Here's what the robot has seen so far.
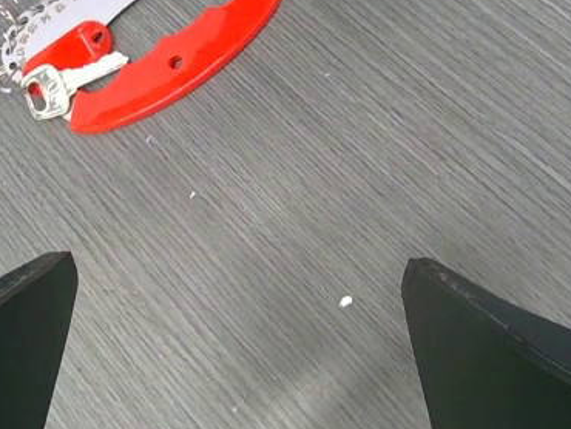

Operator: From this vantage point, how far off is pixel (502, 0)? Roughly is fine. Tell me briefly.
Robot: Looks like 25 centimetres.
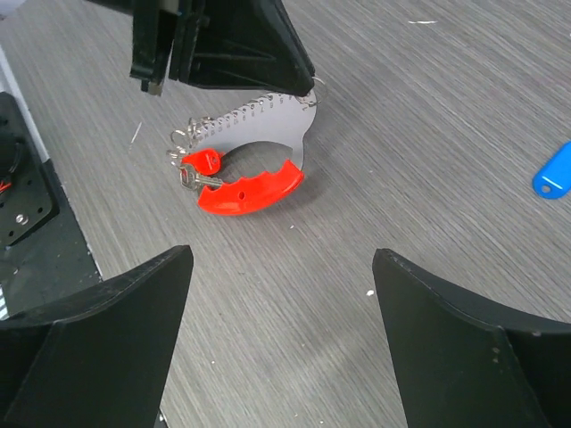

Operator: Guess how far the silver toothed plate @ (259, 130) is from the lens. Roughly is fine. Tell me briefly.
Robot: About 31 centimetres.
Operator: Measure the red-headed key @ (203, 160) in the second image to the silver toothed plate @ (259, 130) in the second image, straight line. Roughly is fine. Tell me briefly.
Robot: About 6 centimetres.
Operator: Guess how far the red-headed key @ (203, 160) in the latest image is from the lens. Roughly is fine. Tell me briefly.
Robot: The depth is 31 centimetres.
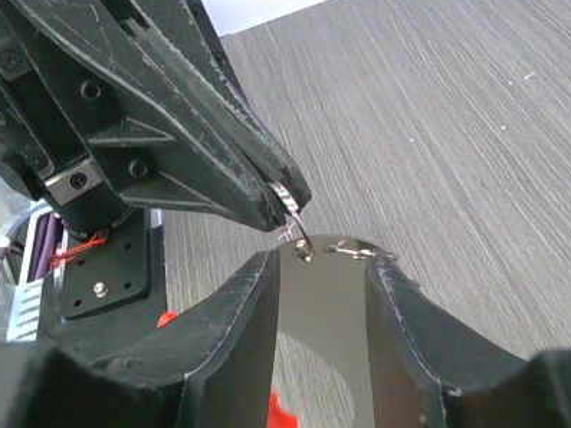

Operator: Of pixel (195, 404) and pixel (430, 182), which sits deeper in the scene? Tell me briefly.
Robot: Pixel (430, 182).
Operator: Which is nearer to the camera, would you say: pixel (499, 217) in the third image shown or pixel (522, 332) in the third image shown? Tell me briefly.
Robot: Pixel (522, 332) in the third image shown is nearer the lens.
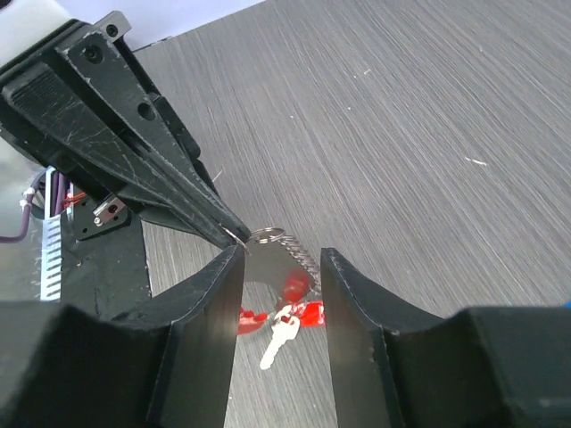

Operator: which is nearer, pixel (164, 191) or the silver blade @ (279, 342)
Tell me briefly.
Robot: Closer: pixel (164, 191)
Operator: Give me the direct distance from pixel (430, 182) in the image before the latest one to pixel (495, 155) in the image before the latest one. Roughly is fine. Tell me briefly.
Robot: I get 5 centimetres.
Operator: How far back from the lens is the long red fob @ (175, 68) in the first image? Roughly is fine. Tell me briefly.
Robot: The depth is 28 centimetres.
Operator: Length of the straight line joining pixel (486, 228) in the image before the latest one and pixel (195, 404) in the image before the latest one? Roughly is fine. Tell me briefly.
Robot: About 35 centimetres, straight-line.
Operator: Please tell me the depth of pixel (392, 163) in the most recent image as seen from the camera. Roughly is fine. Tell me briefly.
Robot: I'd say 39 centimetres.
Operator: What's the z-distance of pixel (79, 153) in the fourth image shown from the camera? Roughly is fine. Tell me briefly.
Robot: I'd estimate 16 centimetres.
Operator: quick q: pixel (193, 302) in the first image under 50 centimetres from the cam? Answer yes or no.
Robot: Yes.
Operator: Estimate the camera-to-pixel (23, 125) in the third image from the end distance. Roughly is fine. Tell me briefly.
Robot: About 41 centimetres from the camera.
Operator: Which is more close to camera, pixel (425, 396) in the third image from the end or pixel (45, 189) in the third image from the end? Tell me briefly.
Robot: Pretty sure it's pixel (425, 396) in the third image from the end.
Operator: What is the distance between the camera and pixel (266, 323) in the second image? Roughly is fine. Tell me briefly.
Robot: Estimated at 27 centimetres.
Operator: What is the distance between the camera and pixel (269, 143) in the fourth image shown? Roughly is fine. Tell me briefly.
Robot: That's 43 centimetres.
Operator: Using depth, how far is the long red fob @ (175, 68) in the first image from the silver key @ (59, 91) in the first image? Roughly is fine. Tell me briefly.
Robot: Around 6 centimetres, point to point.
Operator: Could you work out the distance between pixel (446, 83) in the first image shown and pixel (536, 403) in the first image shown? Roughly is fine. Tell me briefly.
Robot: Straight line: 18 centimetres.
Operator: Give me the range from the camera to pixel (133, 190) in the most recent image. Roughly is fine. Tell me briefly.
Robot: About 20 centimetres.
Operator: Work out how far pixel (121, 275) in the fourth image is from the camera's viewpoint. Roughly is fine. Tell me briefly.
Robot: That's 38 centimetres.
